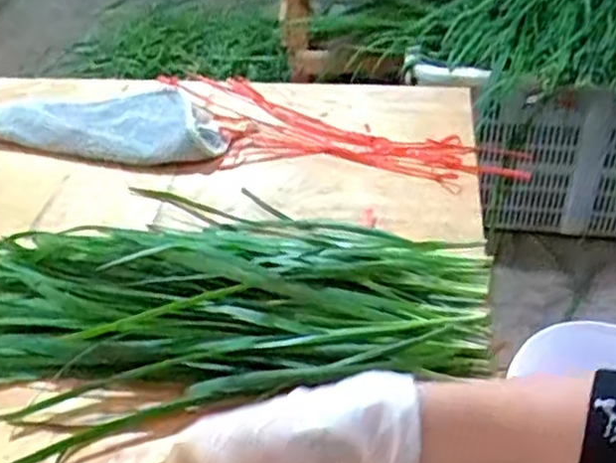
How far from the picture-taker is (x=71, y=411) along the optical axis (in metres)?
0.529

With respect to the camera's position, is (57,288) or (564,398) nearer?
(564,398)

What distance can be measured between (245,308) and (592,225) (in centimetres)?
124.5

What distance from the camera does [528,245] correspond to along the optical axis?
5.172ft

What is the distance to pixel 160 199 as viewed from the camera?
727 millimetres

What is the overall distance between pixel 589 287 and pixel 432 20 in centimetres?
61.8

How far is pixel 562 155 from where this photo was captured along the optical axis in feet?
4.867

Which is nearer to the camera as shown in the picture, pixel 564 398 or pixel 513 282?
pixel 564 398

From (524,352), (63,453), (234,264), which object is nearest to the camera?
(63,453)

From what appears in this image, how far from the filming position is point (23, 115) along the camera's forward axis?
829mm

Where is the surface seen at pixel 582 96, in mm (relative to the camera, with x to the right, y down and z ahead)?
(514, -252, 1370)

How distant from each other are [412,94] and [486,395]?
578 millimetres

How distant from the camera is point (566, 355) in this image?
1086 mm

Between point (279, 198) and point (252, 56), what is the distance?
1397 millimetres

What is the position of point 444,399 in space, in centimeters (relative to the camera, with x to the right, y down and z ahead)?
(7.1, 8.8, 38.1)

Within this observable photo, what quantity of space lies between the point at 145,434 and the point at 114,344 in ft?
0.264

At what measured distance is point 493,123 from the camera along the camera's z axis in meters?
1.366

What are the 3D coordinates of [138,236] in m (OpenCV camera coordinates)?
(-0.139, 0.005, 0.608)

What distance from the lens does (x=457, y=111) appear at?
0.892 metres

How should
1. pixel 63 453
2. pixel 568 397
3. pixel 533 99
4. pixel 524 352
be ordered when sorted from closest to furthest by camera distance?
pixel 568 397, pixel 63 453, pixel 524 352, pixel 533 99

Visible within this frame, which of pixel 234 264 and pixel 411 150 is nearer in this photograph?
pixel 234 264

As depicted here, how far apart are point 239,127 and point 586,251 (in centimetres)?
105.0

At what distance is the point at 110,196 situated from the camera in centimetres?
75.4
